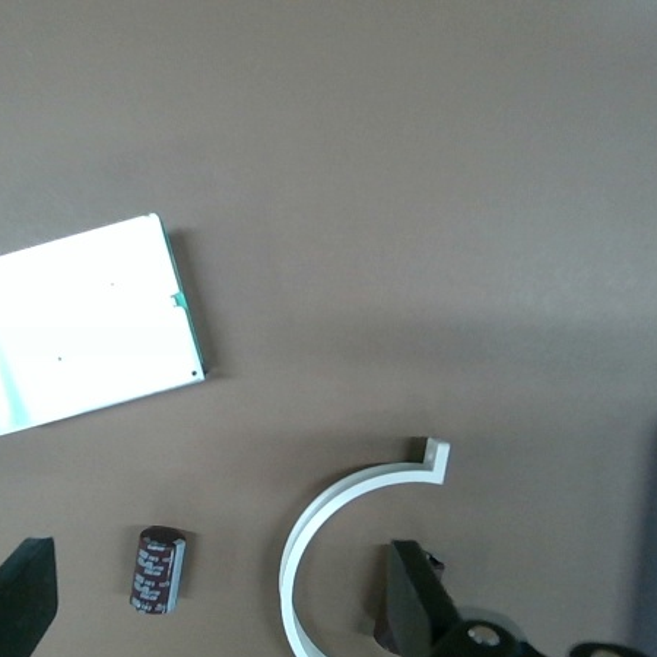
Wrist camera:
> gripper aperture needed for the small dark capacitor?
About 30 millimetres across.
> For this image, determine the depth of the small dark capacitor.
353 millimetres from the camera.
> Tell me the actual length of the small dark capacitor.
around 52 millimetres
